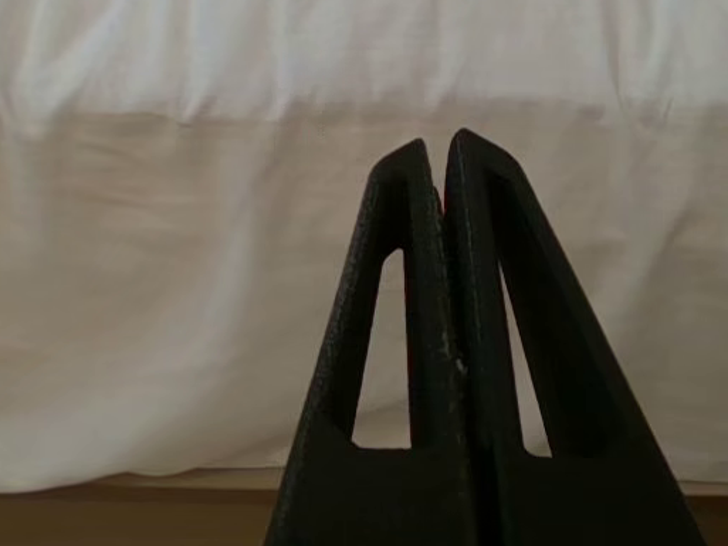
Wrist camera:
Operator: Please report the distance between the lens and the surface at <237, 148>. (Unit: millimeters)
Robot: about 358 millimeters
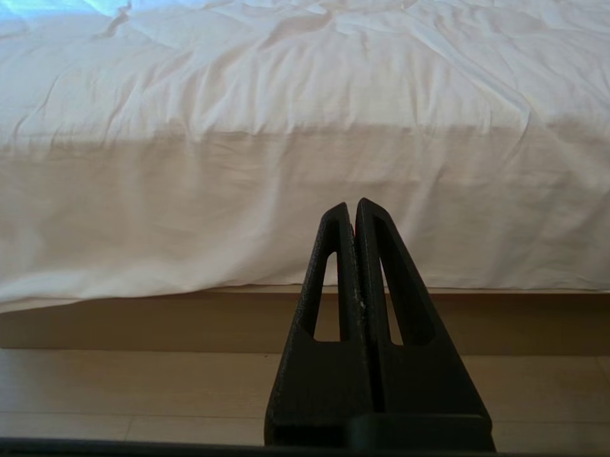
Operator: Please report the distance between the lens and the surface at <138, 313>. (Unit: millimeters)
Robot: about 774 millimeters
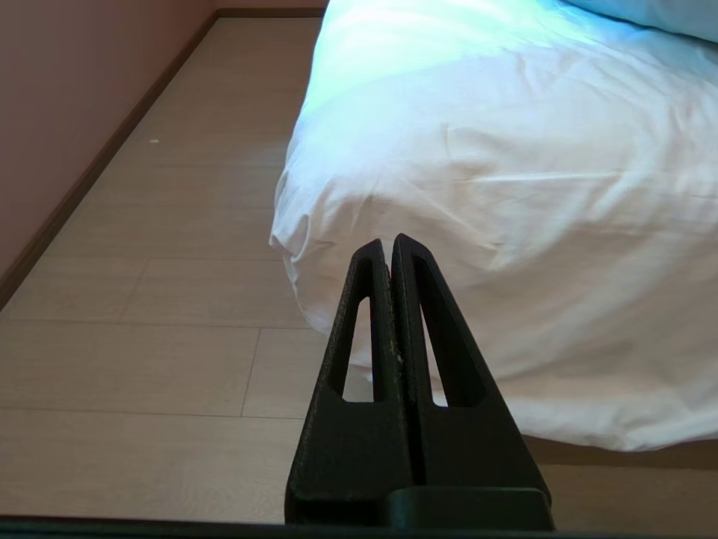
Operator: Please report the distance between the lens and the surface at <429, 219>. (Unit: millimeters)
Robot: about 386 millimeters
